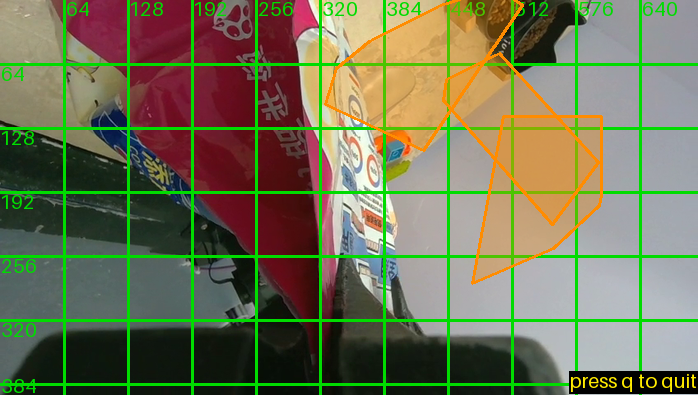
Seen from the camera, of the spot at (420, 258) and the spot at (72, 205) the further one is the spot at (420, 258).
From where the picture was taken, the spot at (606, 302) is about 63.2 cm away.
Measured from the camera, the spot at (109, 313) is 55.9 cm away.
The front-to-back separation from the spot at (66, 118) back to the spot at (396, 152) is 33.2 cm.
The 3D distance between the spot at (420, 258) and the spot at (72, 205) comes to 59.8 cm.
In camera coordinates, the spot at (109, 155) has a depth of 34.9 cm.
